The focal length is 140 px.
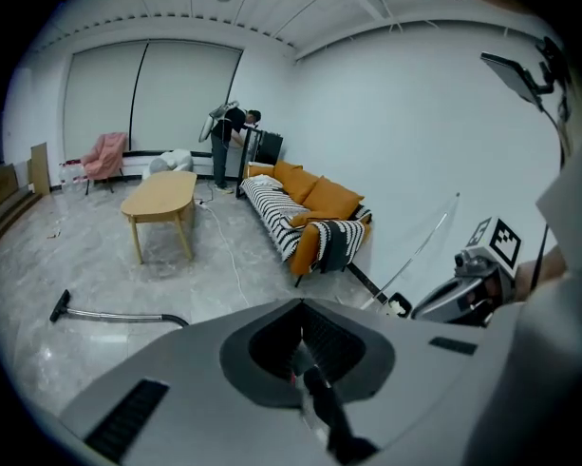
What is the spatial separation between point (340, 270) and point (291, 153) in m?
1.957

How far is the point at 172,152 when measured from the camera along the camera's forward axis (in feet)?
6.122

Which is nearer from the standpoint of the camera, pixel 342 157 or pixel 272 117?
pixel 342 157

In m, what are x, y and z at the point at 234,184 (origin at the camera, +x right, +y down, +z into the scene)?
(-1.122, -0.954, 2.646)

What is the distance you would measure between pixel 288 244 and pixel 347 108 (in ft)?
5.222

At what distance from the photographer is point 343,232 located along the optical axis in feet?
2.940

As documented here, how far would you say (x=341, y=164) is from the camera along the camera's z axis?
1401 millimetres

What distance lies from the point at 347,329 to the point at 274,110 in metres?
3.127

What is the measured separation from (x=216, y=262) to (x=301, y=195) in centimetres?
102.8

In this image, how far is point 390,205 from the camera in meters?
1.025

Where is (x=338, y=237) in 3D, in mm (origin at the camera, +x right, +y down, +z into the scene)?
(298, 28, 876)

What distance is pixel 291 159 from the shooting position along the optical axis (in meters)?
2.193

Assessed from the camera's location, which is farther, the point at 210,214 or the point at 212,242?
the point at 210,214

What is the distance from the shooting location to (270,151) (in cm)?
220.1

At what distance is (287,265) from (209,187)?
6.524ft

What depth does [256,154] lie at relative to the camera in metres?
2.109

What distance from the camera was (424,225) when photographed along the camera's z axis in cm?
81.2

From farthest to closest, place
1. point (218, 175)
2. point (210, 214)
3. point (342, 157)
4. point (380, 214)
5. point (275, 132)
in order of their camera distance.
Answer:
point (275, 132) > point (218, 175) > point (210, 214) > point (342, 157) > point (380, 214)

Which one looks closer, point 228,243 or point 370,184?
point 370,184

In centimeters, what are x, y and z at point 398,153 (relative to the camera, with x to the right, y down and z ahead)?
(86.5, -64.5, 90.2)

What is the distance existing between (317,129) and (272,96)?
1.343m

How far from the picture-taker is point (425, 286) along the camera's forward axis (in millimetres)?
808

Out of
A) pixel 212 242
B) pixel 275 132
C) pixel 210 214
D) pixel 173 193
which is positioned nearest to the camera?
pixel 173 193
